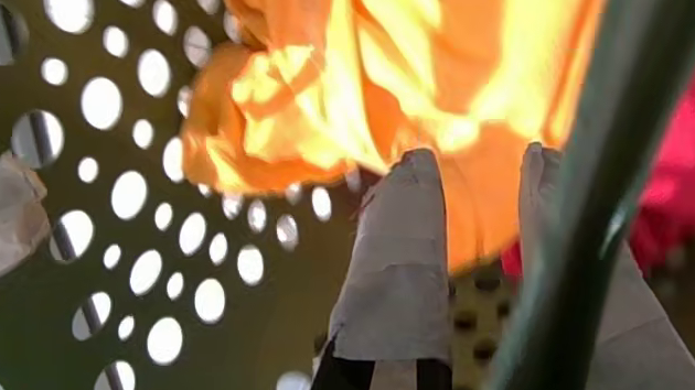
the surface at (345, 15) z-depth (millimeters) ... 235
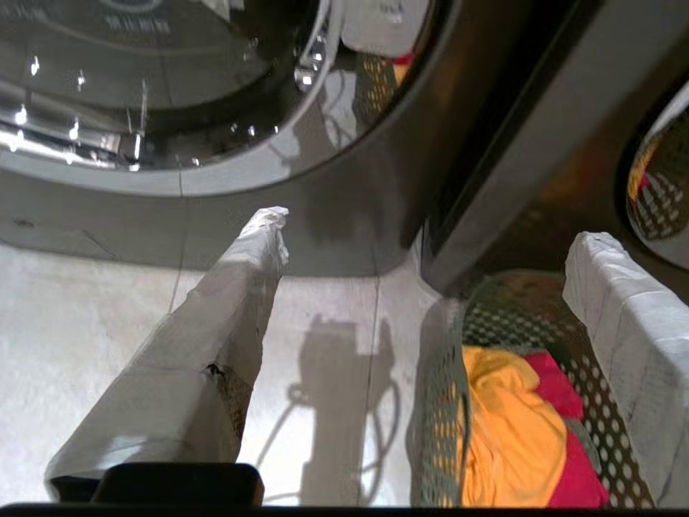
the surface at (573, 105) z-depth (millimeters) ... 306
